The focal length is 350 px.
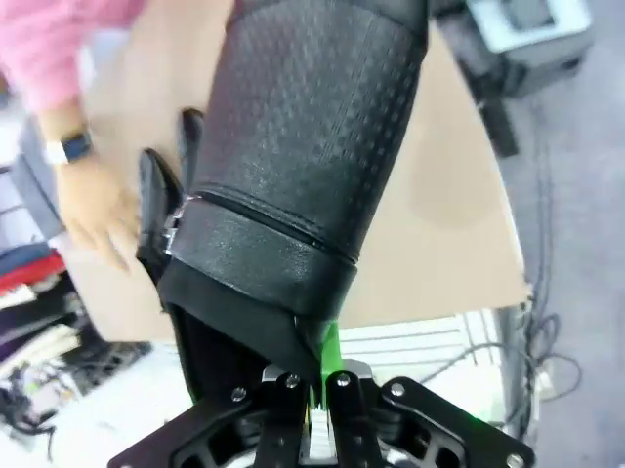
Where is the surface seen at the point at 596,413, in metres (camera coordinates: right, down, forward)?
(1.319, 0.808, 1.113)

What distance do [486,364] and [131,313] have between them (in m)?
0.822

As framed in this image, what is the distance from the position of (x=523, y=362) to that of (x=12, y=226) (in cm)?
547.2

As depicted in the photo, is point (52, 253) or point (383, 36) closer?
point (383, 36)

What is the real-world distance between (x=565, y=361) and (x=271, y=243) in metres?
1.569

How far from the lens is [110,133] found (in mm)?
604

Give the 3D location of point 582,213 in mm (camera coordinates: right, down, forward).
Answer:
(929, -95, 967)

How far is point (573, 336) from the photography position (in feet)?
3.593

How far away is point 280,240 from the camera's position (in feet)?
0.310

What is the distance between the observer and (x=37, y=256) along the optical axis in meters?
1.501

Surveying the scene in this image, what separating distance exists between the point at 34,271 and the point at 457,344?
194.3 cm

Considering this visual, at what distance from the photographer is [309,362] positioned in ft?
0.338

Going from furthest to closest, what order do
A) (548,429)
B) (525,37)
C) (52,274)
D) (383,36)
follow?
(52,274) > (548,429) > (525,37) > (383,36)

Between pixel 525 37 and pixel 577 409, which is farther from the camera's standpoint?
pixel 577 409

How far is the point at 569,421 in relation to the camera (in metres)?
1.191

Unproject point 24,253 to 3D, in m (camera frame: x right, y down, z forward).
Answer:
(-1.536, 0.066, 1.441)

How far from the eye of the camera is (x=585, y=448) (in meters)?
1.176

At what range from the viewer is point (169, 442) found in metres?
0.075

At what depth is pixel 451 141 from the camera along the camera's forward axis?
1.090 ft

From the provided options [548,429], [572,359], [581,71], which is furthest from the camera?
[548,429]

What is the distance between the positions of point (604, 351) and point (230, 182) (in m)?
1.596

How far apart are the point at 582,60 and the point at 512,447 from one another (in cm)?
125.5
